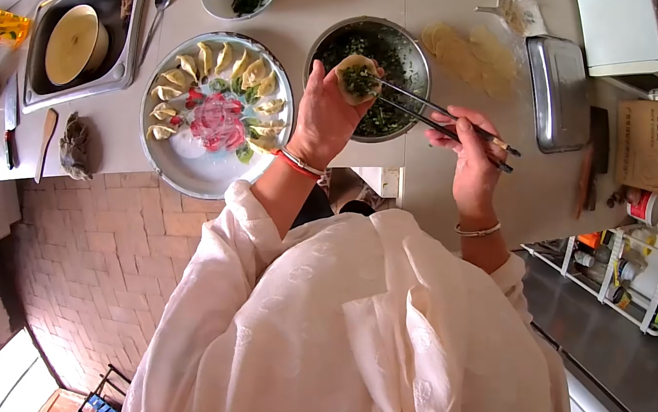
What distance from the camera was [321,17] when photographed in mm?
491

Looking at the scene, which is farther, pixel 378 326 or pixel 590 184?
pixel 590 184

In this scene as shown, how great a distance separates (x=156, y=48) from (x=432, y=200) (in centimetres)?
66.5

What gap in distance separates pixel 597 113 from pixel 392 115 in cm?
63.9

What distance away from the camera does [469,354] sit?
19.5cm

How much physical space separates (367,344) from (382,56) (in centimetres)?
50.6

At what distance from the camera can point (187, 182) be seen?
546mm

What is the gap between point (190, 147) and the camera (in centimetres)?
54.2

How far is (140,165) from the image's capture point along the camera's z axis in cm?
53.2

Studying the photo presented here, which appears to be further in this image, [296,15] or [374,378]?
[296,15]

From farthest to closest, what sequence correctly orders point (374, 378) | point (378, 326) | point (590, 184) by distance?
point (590, 184), point (378, 326), point (374, 378)

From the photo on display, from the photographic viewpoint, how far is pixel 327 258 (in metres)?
0.254

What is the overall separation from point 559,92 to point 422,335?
0.677 meters

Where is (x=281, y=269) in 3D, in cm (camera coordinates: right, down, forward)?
(-4.1, 5.5, 25.6)

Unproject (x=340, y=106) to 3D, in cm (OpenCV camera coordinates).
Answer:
(1.4, -13.3, 38.8)

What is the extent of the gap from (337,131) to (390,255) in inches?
7.42

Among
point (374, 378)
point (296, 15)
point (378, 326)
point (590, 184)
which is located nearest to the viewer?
point (374, 378)

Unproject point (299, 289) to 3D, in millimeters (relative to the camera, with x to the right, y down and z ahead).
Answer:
(-24, 65, 228)

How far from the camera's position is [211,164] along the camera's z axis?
21.72 inches

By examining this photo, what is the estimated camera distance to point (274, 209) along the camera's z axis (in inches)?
14.50

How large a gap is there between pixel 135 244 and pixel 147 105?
1159 millimetres

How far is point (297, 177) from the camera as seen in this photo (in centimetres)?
36.8
